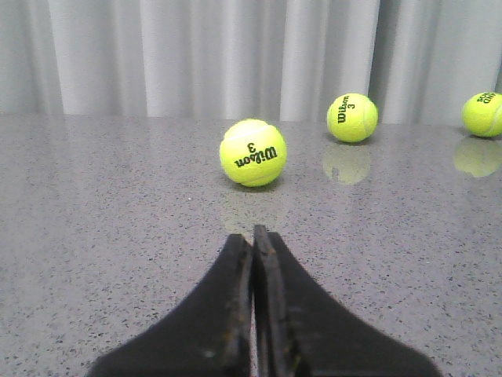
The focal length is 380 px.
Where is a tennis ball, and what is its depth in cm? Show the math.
Location: (253, 151)
Edges: (239, 182), (266, 123)
Size in the image = sqrt((266 - 239)**2 + (182 - 123)**2) = 65 px
Real size ~ 6.5 cm
Depth = focal length * real size / size in the image = 380 * 6.5 / 65 = 38.0 cm
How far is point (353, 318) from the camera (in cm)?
7.3
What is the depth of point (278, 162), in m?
0.38
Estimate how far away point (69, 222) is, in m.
0.32
